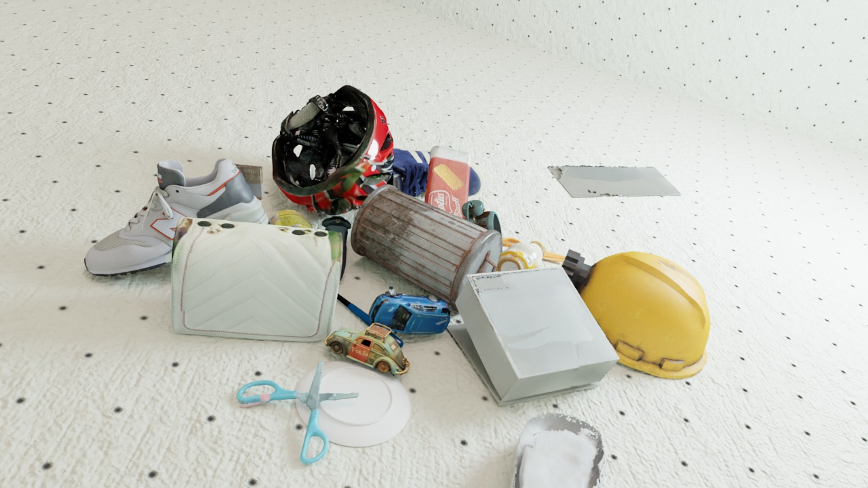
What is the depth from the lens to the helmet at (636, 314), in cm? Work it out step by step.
Edge pixels: (567, 251), (702, 368)
Physical size parallel to the image plane: about 27.2 cm
Size in pixels = sqrt((702 - 567)^2 + (368 - 251)^2) = 179 px
Focal length: about 620 px
Distance from the camera = focal length * physical size / size in pixels = 620 * 27.2 / 179 = 94.2 cm
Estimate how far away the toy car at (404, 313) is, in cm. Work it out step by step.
Edge pixels: (371, 305), (448, 324)
Physical size parallel to the image plane: about 10.7 cm
Size in pixels = sqrt((448 - 371)^2 + (324 - 305)^2) = 79 px
Distance from the camera = focal length * physical size / size in pixels = 620 * 10.7 / 79 = 84.0 cm
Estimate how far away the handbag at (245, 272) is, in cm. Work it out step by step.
Edge pixels: (171, 279), (340, 279)
Physical size parallel to the image plane: about 21.1 cm
Size in pixels = 340 - 171 = 169 px
Distance from the camera = focal length * physical size / size in pixels = 620 * 21.1 / 169 = 77.4 cm
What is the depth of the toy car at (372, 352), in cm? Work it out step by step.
Edge pixels: (328, 336), (410, 369)
Physical size parallel to the image plane: about 11.1 cm
Size in pixels = sqrt((410 - 328)^2 + (369 - 336)^2) = 88 px
Distance from the camera = focal length * physical size / size in pixels = 620 * 11.1 / 88 = 78.2 cm
